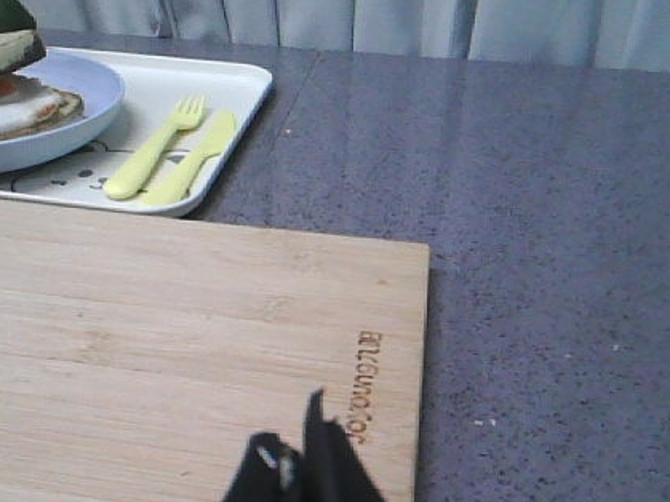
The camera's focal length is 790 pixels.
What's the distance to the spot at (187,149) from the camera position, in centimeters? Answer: 54.6 cm
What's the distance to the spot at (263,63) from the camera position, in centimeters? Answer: 72.8 cm
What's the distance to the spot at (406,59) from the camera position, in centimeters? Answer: 74.8 cm
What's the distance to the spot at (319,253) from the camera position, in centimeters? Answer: 41.5 cm
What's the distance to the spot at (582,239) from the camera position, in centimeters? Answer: 47.7 cm
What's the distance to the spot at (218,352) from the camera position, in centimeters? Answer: 34.1 cm
